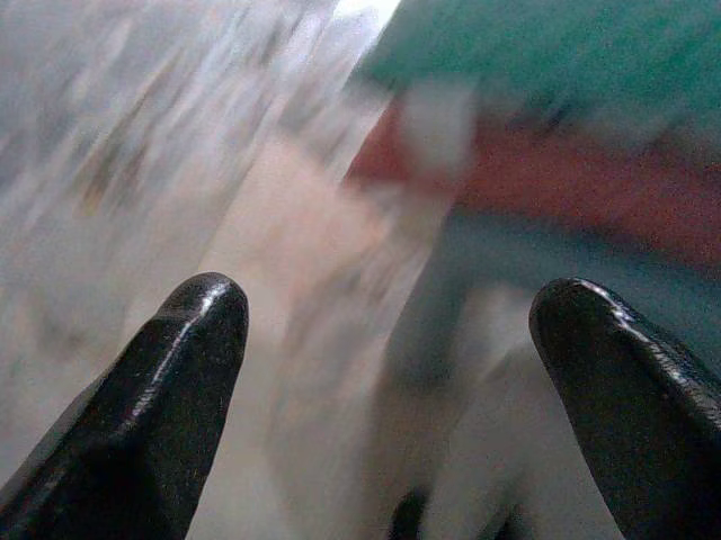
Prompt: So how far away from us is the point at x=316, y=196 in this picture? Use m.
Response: 0.82 m, roughly.

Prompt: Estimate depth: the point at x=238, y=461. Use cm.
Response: 57 cm from the camera.

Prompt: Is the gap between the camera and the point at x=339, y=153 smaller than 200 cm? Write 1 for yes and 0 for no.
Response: 1

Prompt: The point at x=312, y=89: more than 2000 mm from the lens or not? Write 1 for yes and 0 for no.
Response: 0

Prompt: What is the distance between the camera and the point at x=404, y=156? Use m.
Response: Looks like 0.34 m.

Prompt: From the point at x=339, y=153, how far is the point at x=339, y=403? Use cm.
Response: approx 48 cm

